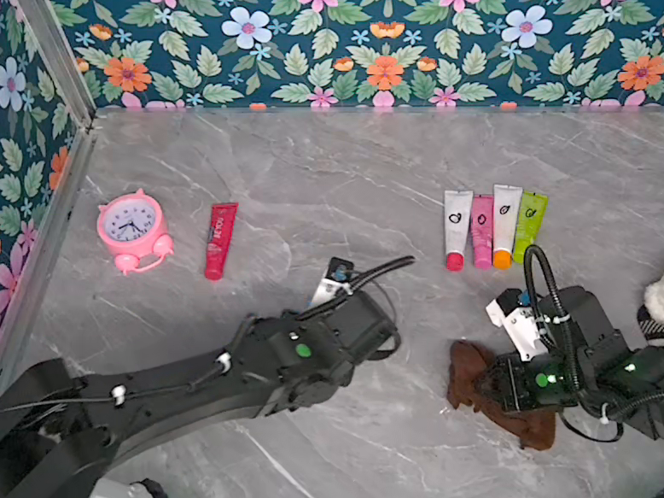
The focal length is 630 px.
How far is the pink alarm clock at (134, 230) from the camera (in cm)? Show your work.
Actual size ≈ 13.7 cm
Endpoints: (116, 195), (152, 266)
Size in pixels = sqrt((152 - 116)^2 + (266 - 195)^2) = 80 px
Distance = focal length * actual size / size in pixels = 630 * 13.7 / 80 = 107.9 cm
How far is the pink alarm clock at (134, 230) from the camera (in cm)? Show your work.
Actual size ≈ 10.7 cm
Endpoints: (103, 246), (165, 215)
Size in pixels = sqrt((165 - 103)^2 + (246 - 215)^2) = 69 px
Distance = focal length * actual size / size in pixels = 630 * 10.7 / 69 = 97.7 cm
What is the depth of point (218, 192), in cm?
110.6
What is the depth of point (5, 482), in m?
0.440
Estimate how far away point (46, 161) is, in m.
1.134
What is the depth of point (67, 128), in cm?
122.3
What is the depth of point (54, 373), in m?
0.458
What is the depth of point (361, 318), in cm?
65.0
